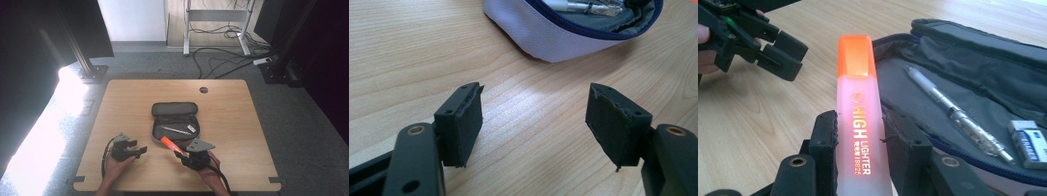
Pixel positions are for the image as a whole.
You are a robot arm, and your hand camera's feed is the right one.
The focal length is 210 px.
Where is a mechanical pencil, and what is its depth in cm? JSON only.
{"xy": [957, 113], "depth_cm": 20.1}
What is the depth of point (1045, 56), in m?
0.209
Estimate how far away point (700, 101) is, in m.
0.259
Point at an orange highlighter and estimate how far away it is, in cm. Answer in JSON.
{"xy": [860, 140], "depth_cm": 9.2}
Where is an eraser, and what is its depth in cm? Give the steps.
Location: (1030, 145)
Edges: (1021, 121), (1042, 169)
Apparent size = √((1042 − 1021)² + (169 − 121)²) = 52 px
Actual size ≈ 4.4 cm
Distance = focal length × actual size ÷ apparent size = 210 × 4.4 ÷ 52 = 17.8 cm
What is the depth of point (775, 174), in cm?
18.7
